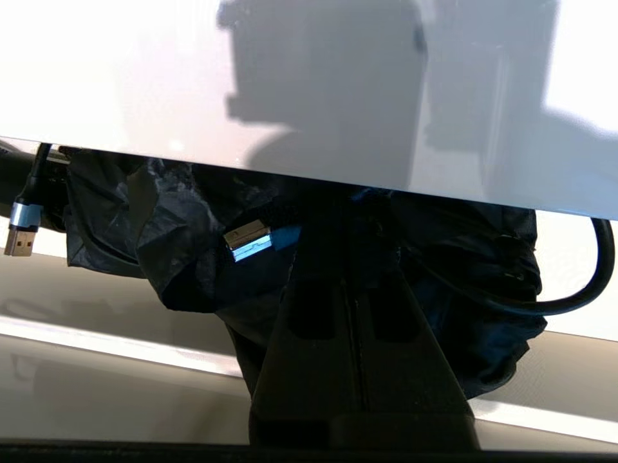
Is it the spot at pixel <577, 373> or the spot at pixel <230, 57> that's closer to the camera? spot at pixel <230, 57>
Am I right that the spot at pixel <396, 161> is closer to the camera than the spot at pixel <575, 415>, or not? Yes
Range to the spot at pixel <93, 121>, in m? 0.094
